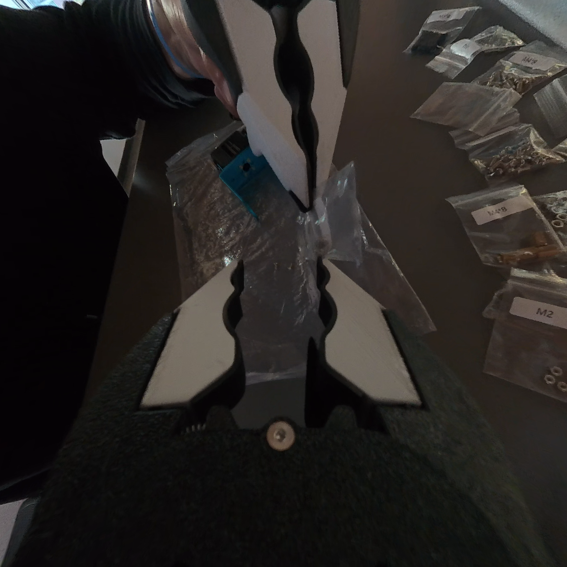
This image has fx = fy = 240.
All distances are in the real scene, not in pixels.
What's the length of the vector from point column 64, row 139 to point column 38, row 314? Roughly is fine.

20 centimeters

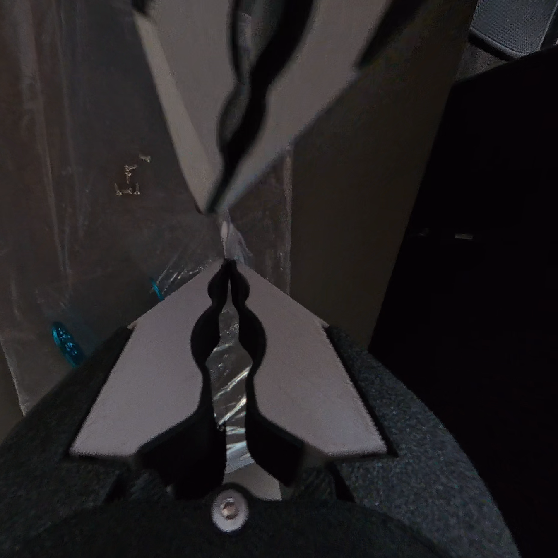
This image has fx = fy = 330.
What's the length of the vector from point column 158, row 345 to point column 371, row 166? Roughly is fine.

21 centimeters

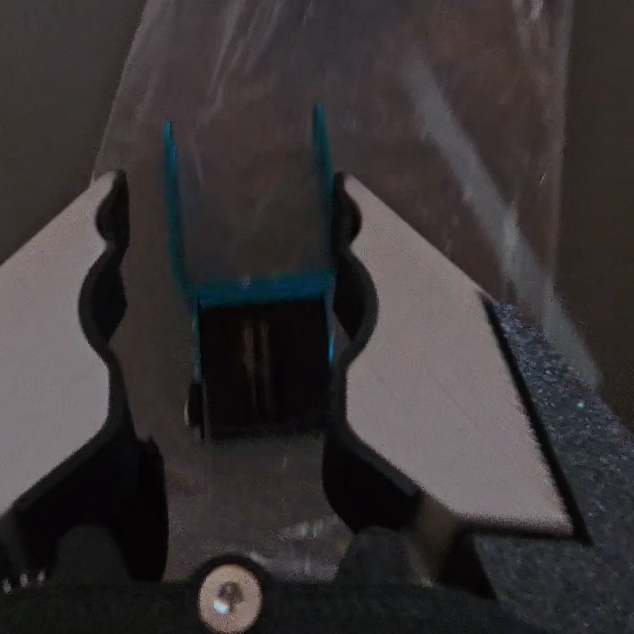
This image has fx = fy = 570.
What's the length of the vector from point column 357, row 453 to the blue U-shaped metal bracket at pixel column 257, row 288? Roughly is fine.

11 centimeters

